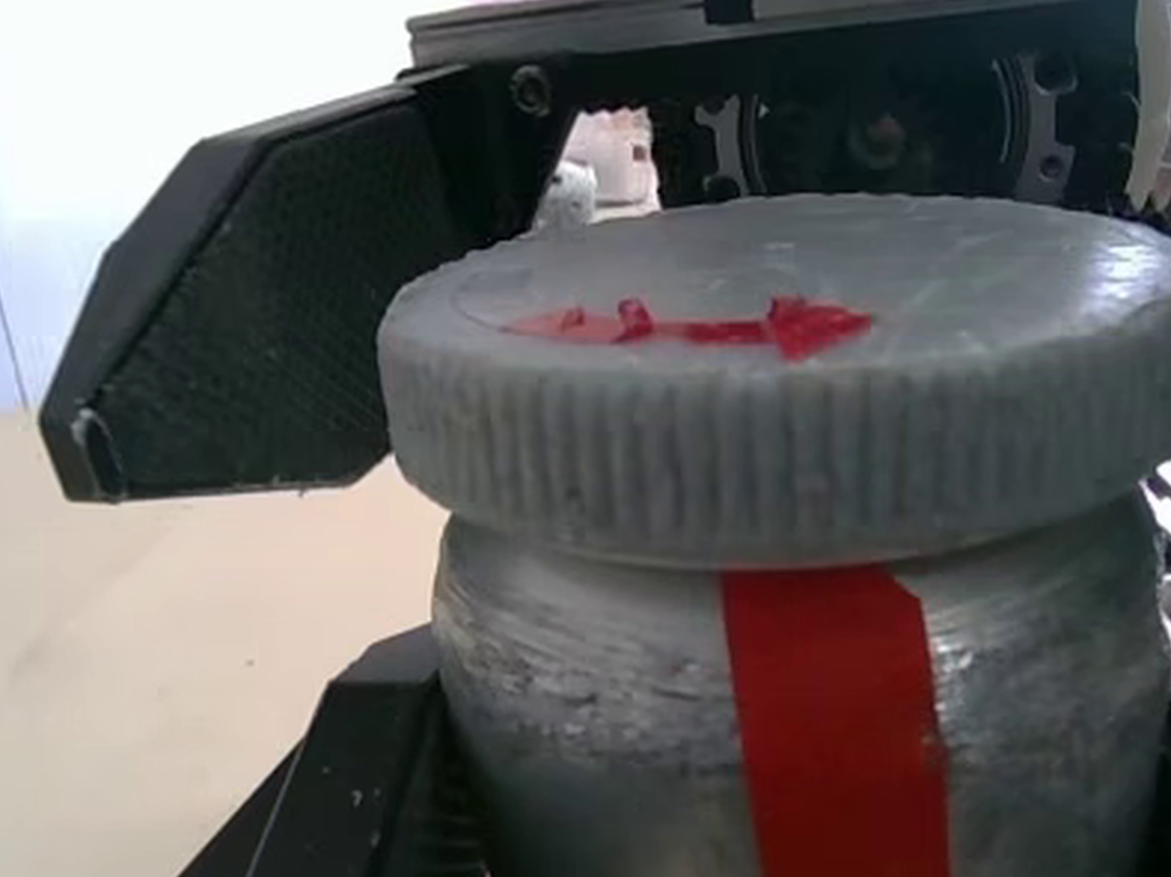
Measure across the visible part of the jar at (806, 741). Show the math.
Actual span ≈ 4.1 cm
Endpoints: (462, 741), (1163, 741)
Span in pixels = 1163 − 462 = 701 px
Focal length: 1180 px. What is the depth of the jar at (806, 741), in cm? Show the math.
Depth = focal length × actual span ÷ span in pixels = 1180 × 4.1 ÷ 701 = 6.9 cm
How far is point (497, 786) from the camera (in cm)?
7.1
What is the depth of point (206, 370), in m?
0.072
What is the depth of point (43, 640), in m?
0.436
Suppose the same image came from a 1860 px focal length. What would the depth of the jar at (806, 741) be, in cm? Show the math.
Depth = focal length × actual span ÷ span in pixels = 1860 × 4.1 ÷ 701 = 10.9 cm
